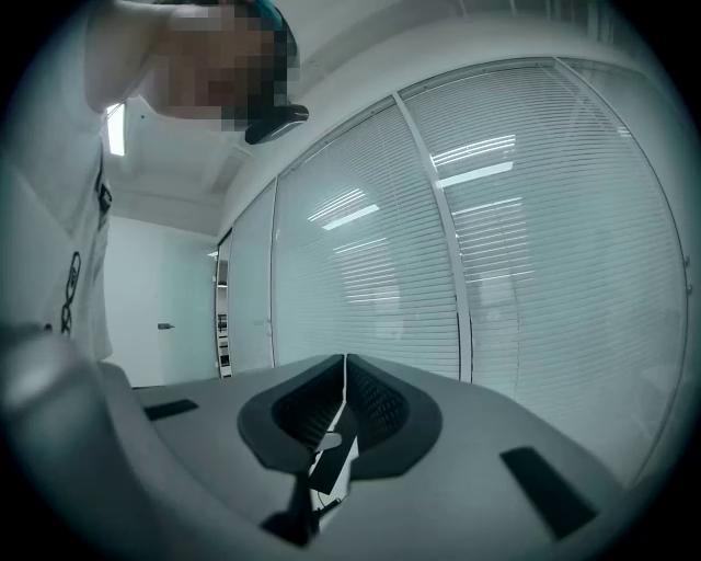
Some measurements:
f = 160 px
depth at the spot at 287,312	97.0 centimeters.
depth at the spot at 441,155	50.7 centimeters.
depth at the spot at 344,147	83.5 centimeters.
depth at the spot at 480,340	40.6 centimeters.
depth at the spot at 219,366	211.3 centimeters.
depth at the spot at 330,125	90.5 centimeters.
